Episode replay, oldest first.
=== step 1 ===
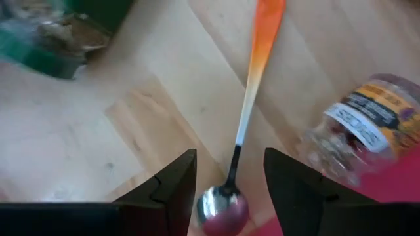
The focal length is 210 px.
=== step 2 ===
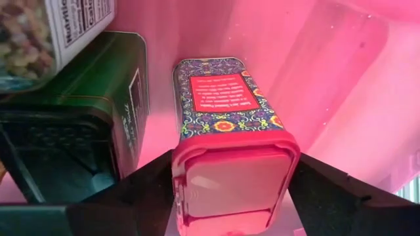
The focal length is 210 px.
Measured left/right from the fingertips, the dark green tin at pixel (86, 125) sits 2 in to the left.
